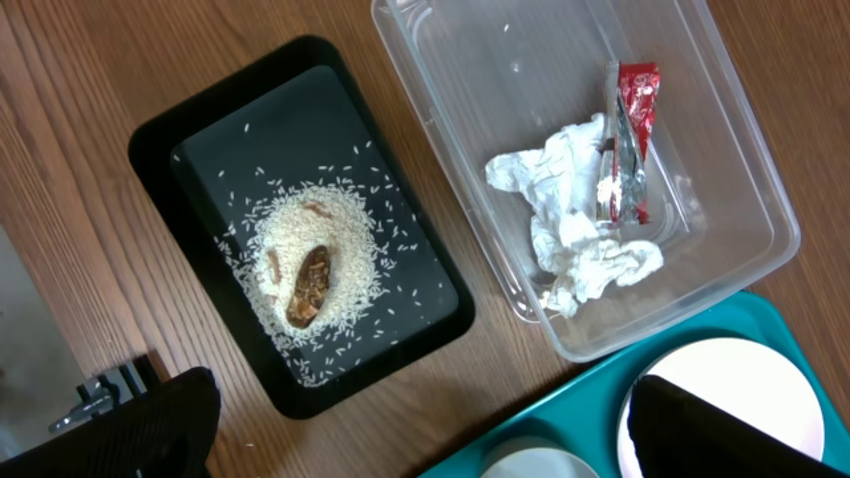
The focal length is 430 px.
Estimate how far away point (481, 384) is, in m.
0.397
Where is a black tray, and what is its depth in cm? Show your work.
Location: (290, 97)
Endpoints: (220, 83), (384, 376)
Size in pixels = sqrt((384 - 220)^2 + (376 - 83)^2) = 336 px
Real size ≈ 28.1 cm
Distance from the camera = focal length * real size / size in pixels = 430 * 28.1 / 336 = 36.0 cm
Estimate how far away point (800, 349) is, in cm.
40.3
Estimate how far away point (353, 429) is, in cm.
39.6
